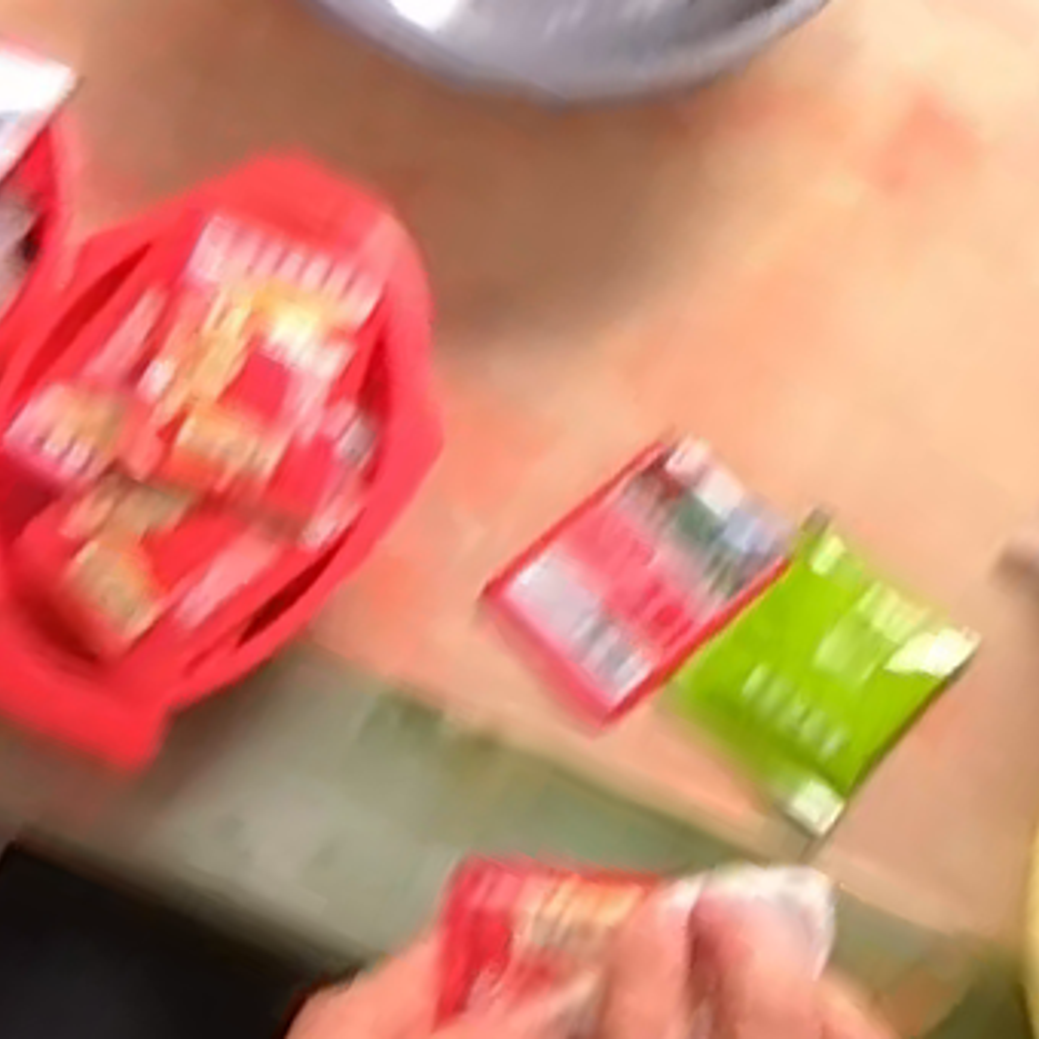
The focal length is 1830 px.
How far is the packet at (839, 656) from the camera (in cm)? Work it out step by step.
Endpoints: (895, 583), (741, 768)
True size ~ 8.7 cm
Apparent size = sqrt((895 - 741)**2 + (768 - 583)**2) = 241 px
Distance = focal length * true size / apparent size = 1830 * 8.7 / 241 = 66.1 cm
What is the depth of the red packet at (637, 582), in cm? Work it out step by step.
Endpoints: (533, 672), (743, 484)
True size ~ 10.4 cm
Apparent size = sqrt((743 - 533)**2 + (672 - 484)**2) = 282 px
Distance = focal length * true size / apparent size = 1830 * 10.4 / 282 = 67.5 cm
